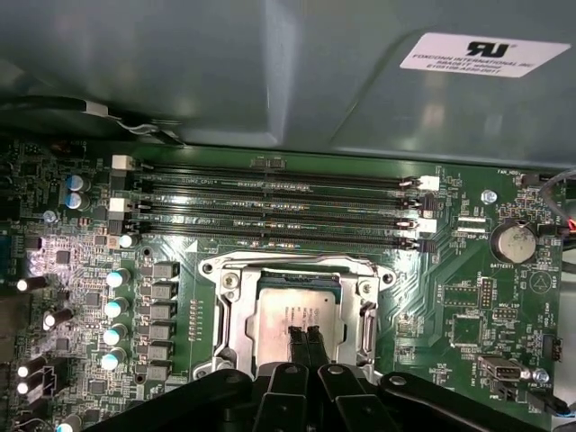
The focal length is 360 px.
how wide would u say the round coin battery at [512, 241] is
Measure in mm.
Answer:
It measures about 23 mm.
Estimate how far from the lens the green motherboard at [468, 298] is. Measure in mm.
Answer:
The depth is 192 mm.
